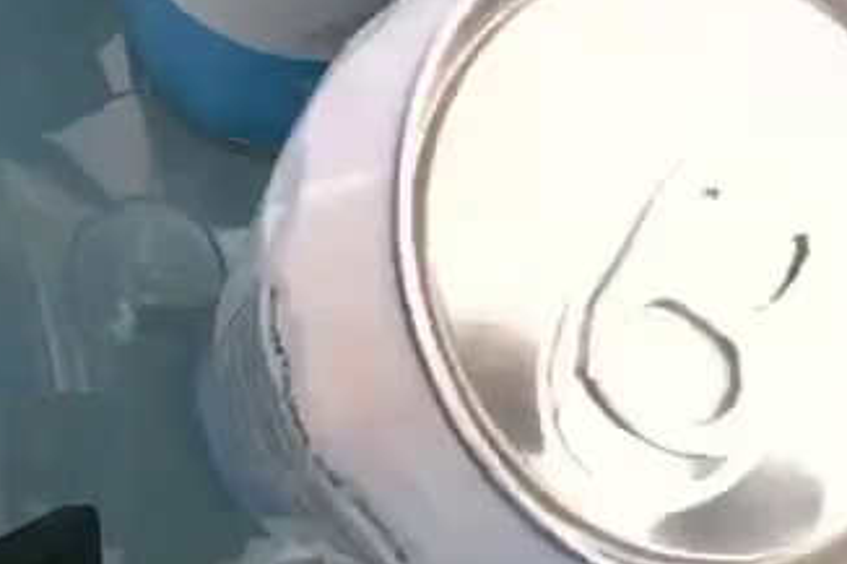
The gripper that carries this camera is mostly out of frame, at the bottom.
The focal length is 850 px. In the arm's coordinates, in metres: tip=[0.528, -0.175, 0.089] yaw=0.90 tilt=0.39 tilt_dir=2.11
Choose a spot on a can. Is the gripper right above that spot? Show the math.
Can: at (635, 370)
Where the gripper would land: (385, 544)
Error right in the image ≈ 0.007 m
Error up in the image ≈ 0.021 m
Image right, in the arm's axes = (cos(yaw), sin(yaw)) = (cos(0.90), sin(0.90)) = (0.622, 0.783)
Image up, in the arm's axes = (-sin(yaw), cos(yaw)) = (-0.783, 0.622)
Move = error right × image right + error up × image up = 0.007 × (0.622, 0.783) + 0.021 × (-0.783, 0.622) = (-0.012, 0.019) m
Target = tip + move = (0.528, -0.175) + (-0.012, 0.019) = (0.516, -0.156) m
Length of the move = √((-0.012)² + 0.019²) = 0.022 m
Lined up (within 0.02 m)? 0.022 ≥ 0.02, so no
